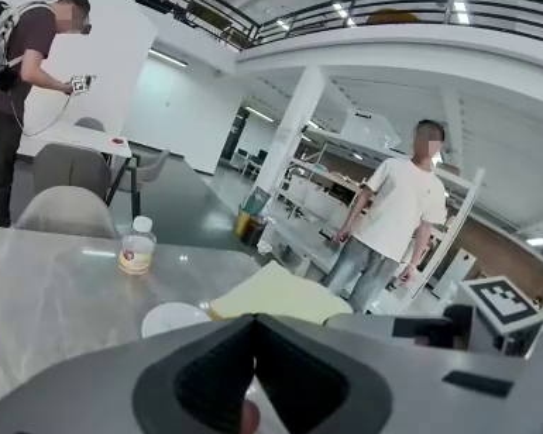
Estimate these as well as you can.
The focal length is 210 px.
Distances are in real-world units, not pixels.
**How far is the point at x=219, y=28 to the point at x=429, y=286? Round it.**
8.3m

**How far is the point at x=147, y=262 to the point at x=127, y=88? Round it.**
2.6m

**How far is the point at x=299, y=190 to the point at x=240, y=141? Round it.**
4.1m

